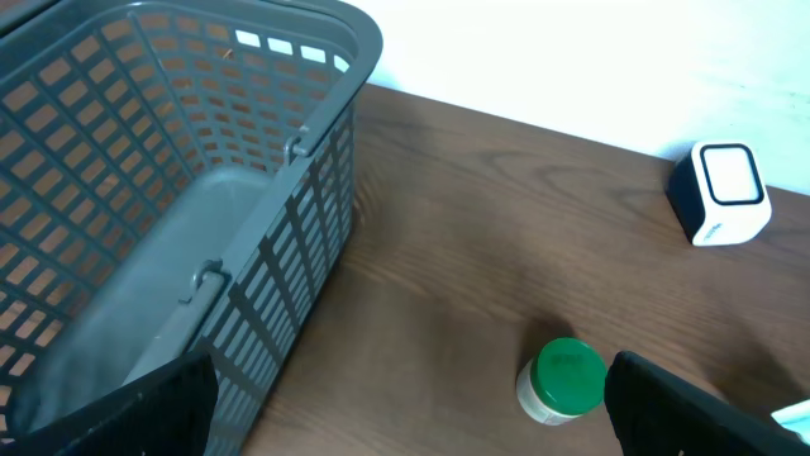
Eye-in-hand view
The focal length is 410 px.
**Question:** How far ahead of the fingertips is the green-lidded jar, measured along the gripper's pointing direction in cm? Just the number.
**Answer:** 20.3

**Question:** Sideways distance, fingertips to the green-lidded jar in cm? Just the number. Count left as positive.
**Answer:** -13.9

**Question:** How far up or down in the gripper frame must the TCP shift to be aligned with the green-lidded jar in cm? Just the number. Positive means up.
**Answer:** -21.5

